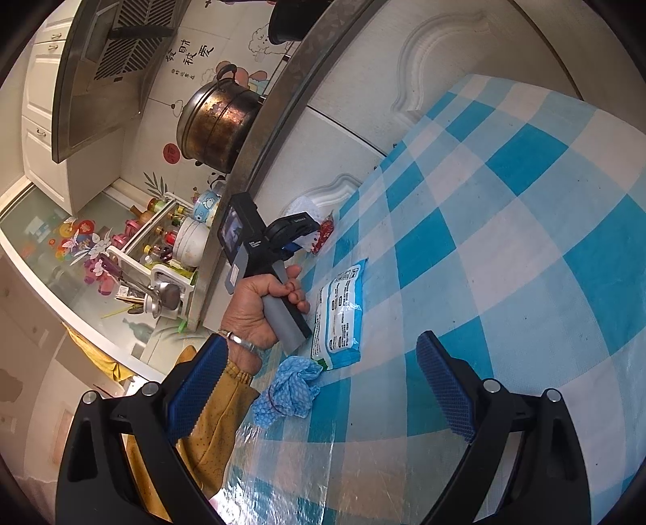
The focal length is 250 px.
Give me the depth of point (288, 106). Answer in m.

0.314 metres

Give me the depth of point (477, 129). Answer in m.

0.179 metres

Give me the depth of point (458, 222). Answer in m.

0.163 metres

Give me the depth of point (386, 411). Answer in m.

0.135 metres

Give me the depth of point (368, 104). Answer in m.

0.318 metres

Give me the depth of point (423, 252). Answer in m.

0.185 metres

